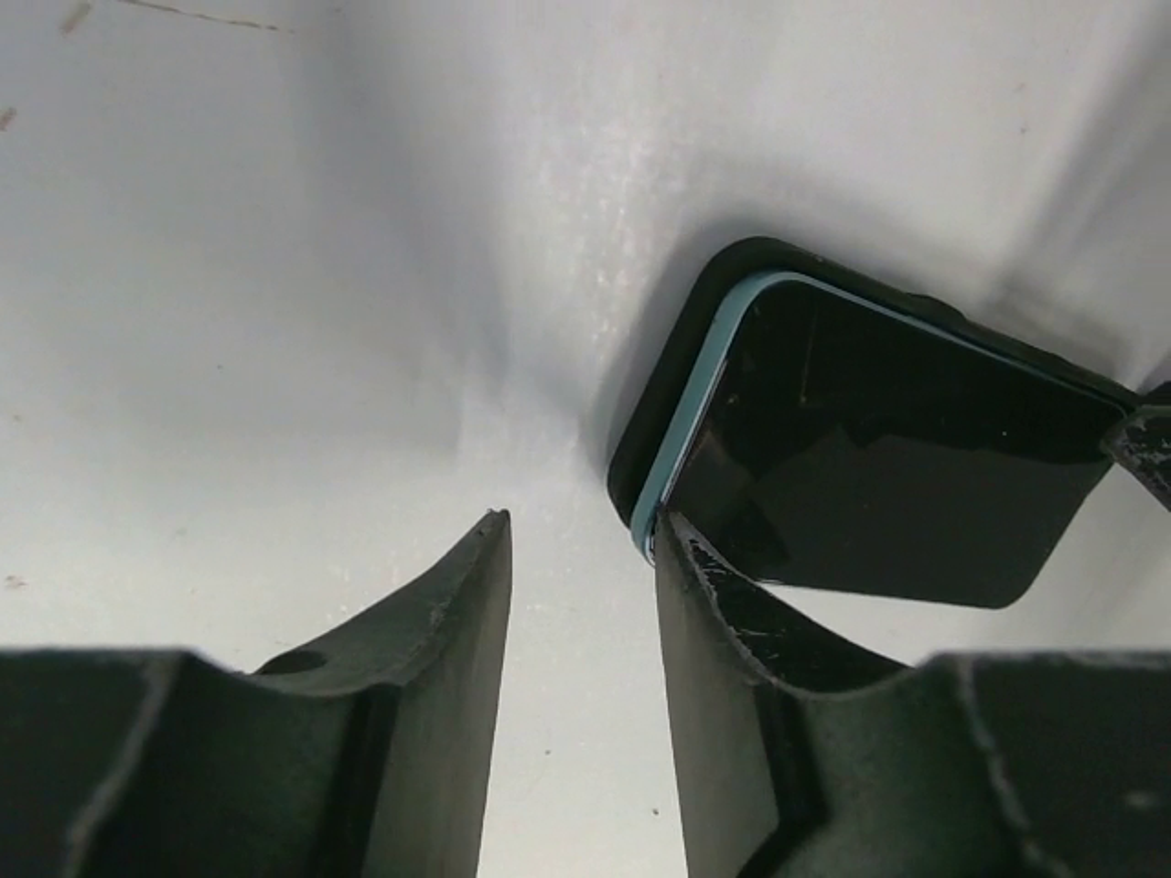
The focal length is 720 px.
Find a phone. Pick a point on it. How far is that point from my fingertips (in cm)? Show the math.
Where the fingertips would meet: at (582, 530), depth ≈ 14.9 cm
Phone: at (855, 439), depth ≈ 17.0 cm
Forward = object depth - fingertip depth = 17.0 - 14.9 = 2.1 cm
Right of the fingertips ≈ 6.5 cm
Down from the fingertips ≈ -1.9 cm
Distance = √(forward² + right² + down²) = √(2.1² + 6.5² + (-1.9)²) = 7.1 cm
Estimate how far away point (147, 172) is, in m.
0.119
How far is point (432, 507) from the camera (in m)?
0.170
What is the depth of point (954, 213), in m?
0.162
